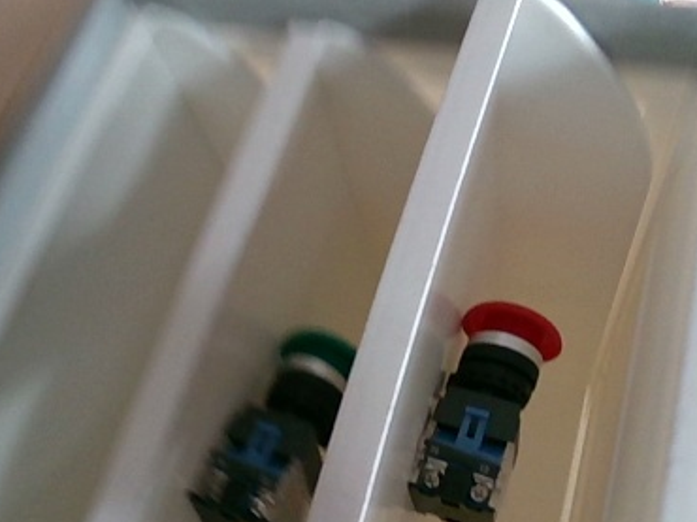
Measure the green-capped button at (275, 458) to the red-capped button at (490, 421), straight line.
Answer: 7.9 cm
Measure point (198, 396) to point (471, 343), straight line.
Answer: 8.5 cm
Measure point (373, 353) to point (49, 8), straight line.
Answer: 16.7 cm
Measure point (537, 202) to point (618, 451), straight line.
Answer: 10.6 cm
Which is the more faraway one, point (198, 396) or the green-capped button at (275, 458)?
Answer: The green-capped button at (275, 458)
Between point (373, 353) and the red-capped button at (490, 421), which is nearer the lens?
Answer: Point (373, 353)
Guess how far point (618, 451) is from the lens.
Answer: 17.9 cm
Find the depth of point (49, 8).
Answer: 25.0 cm
